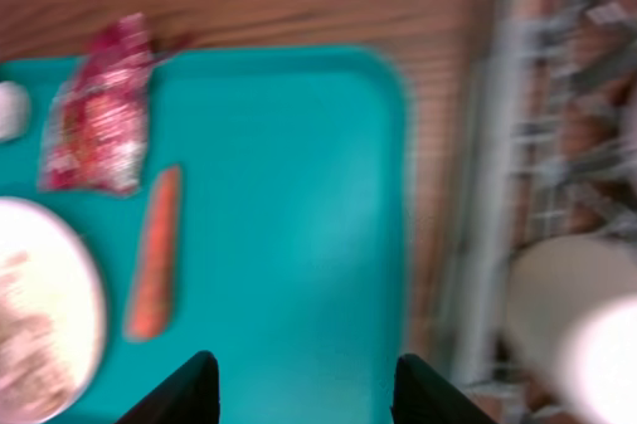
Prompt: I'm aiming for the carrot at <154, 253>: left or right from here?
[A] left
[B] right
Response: [A]

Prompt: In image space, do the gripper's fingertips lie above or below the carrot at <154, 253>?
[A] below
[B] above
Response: [A]

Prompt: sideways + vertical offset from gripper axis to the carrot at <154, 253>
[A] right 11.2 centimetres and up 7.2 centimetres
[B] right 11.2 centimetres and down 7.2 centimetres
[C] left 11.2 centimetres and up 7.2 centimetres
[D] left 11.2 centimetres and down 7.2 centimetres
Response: [D]

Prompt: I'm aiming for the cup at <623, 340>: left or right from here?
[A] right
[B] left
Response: [A]

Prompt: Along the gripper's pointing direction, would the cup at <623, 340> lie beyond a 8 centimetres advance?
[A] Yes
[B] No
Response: [B]

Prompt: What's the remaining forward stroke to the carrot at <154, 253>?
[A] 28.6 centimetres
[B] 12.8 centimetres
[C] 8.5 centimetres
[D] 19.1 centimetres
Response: [D]

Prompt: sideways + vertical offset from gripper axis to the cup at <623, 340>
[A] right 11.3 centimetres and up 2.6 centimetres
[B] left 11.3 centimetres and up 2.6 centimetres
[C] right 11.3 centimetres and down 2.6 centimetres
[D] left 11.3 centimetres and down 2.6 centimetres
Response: [C]

